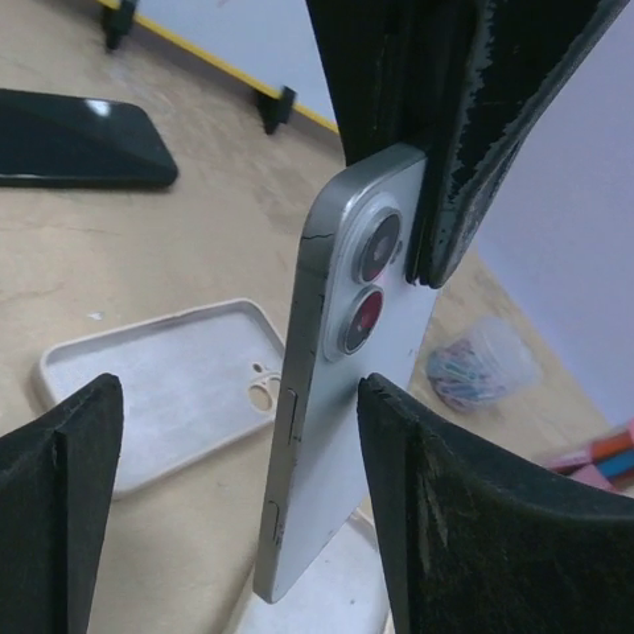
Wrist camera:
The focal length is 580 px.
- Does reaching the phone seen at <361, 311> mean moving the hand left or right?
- Should be right.
